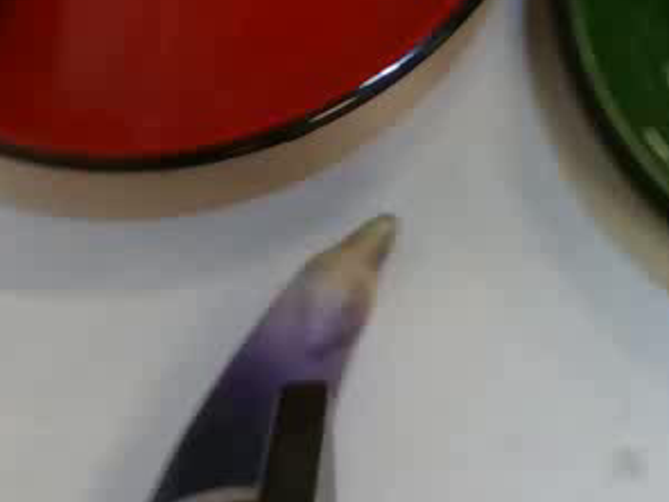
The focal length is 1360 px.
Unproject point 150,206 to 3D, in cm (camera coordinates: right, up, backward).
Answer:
(-5.6, 1.3, -41.5)

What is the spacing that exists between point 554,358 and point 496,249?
0.04 meters

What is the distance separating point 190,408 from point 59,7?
0.442ft

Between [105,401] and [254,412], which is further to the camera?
[105,401]

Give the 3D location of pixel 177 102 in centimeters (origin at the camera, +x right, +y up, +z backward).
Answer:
(-4.8, 4.5, -41.6)

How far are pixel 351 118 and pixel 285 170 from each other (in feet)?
0.08

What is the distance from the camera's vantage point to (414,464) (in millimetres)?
384

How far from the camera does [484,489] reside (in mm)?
380

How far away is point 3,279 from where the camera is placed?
1.360ft

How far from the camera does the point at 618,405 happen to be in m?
0.38

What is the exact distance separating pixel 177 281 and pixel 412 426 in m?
0.08

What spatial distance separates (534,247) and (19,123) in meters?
0.15

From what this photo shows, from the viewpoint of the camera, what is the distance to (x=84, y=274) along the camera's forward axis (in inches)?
16.20

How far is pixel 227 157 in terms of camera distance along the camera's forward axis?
0.38 m

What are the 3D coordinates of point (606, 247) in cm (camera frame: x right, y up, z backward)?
(7.9, 0.1, -39.5)

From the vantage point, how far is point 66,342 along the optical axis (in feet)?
1.33

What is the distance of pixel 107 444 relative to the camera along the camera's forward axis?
396mm

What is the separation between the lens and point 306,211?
40.9 centimetres

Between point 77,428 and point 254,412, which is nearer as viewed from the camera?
point 254,412

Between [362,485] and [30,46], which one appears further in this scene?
[30,46]

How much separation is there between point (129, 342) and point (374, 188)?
8.5cm
